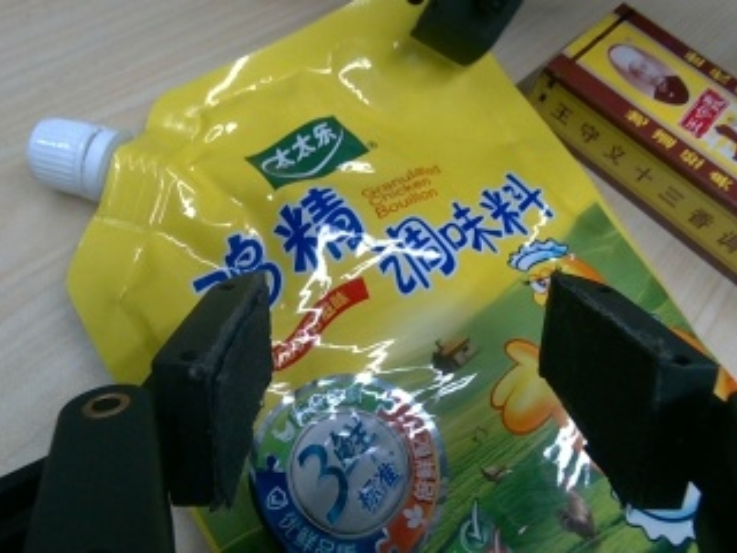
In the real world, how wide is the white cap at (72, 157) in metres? 0.021 m
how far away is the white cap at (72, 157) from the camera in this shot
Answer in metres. 0.133 m
